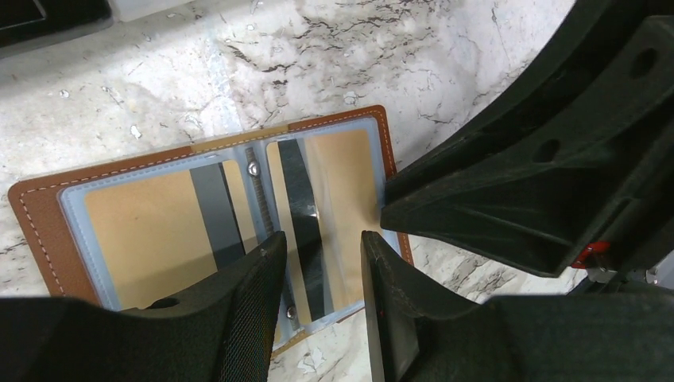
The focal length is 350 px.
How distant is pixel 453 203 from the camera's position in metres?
0.15

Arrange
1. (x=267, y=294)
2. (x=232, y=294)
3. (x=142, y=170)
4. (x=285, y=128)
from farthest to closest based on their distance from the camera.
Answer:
(x=285, y=128), (x=142, y=170), (x=267, y=294), (x=232, y=294)

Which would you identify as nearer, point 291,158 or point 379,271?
point 379,271

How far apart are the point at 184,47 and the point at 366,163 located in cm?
9.7

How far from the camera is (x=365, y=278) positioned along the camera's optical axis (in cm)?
13.2

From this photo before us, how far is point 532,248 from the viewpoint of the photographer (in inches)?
6.02

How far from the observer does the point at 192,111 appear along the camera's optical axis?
0.456ft

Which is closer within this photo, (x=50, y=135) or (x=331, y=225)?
(x=50, y=135)

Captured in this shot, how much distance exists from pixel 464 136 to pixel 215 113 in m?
0.11

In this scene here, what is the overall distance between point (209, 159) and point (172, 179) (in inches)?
0.64

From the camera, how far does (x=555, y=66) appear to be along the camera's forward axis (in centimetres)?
12.2

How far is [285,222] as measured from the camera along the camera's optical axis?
0.519 ft

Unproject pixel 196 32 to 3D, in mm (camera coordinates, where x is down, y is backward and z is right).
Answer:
(-65, -137, -58)

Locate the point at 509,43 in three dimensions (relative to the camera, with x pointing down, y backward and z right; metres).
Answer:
(-0.108, -0.242, 0.120)

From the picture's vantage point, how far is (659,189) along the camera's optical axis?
0.11 m

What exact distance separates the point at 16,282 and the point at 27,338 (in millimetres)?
118

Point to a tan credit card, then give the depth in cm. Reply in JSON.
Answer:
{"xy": [139, 231], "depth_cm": 12.9}

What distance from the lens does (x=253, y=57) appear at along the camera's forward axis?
15.0 centimetres
